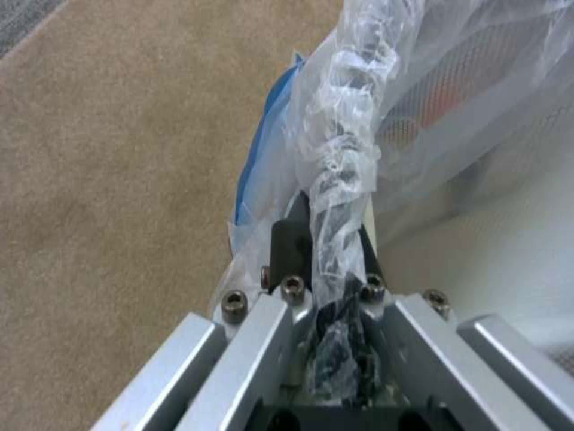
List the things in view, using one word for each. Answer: gripper, bolts, plastic, carpet, mesh
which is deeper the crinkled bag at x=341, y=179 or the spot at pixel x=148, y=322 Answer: It's the spot at pixel x=148, y=322.
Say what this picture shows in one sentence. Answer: A close view of a robot gripper pinching a twisted, see-through plastic bag above a brown carpet.
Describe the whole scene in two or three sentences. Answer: A metal gripper with silver fingers and dark bolts is holding a twisted length of clear, crinkled plastic. A brown carpet covers the floor on the left, and a pale mesh surface is partly visible behind the plastic on the right. A strip of blue shows along the left edge of the plastic.
